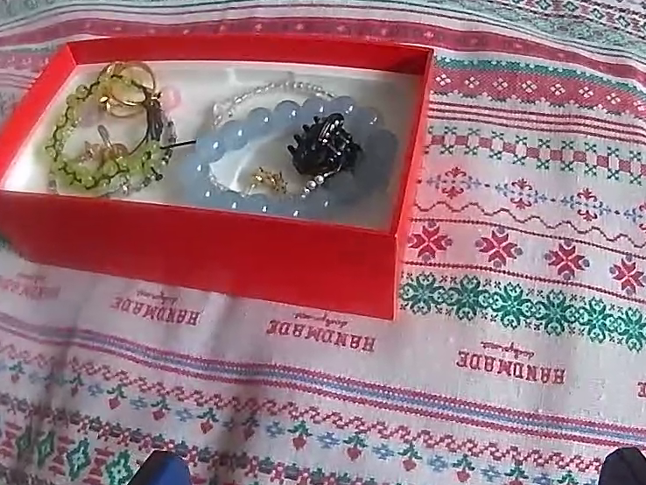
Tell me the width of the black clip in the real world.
approximately 0.024 metres
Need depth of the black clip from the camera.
approximately 0.187 metres
